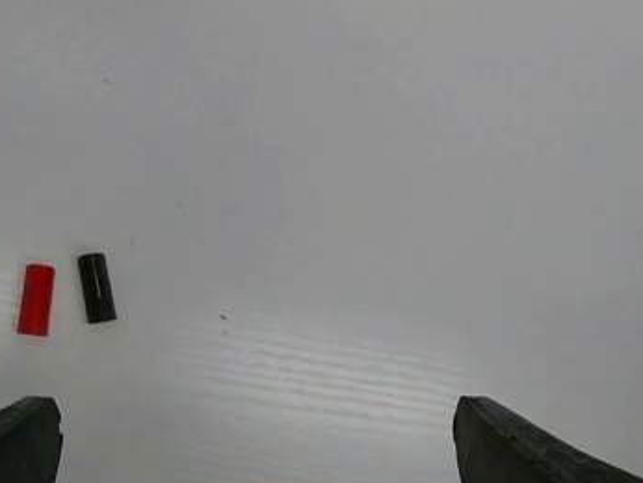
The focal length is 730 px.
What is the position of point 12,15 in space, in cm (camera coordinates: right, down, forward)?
(-13.5, -9.8, 32.2)

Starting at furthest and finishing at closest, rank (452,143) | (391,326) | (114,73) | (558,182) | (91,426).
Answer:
(558,182), (452,143), (391,326), (114,73), (91,426)

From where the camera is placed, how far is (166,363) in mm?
325

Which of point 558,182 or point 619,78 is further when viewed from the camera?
point 619,78

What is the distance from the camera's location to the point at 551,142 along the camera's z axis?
1.424 ft

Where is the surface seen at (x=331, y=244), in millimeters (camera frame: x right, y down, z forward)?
(5, 2, 367)

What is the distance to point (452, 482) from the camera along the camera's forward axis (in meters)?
0.375

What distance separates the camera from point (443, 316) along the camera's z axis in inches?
15.26

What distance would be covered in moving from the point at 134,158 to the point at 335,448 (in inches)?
6.62

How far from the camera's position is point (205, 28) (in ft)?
1.173

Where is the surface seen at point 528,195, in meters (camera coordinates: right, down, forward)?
(0.117, -0.025, 0.422)

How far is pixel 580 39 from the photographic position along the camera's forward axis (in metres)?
0.454

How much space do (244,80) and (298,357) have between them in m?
0.137

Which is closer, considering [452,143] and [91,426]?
[91,426]

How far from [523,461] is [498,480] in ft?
0.044

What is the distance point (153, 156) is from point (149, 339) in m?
0.084

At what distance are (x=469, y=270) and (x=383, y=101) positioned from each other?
100 mm

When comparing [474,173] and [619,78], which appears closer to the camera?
[474,173]

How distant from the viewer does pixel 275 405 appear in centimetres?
34.3

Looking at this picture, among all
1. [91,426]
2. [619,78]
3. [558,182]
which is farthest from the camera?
[619,78]

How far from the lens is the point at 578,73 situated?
450 millimetres

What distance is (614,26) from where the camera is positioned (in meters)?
0.466

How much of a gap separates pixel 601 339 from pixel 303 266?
191mm
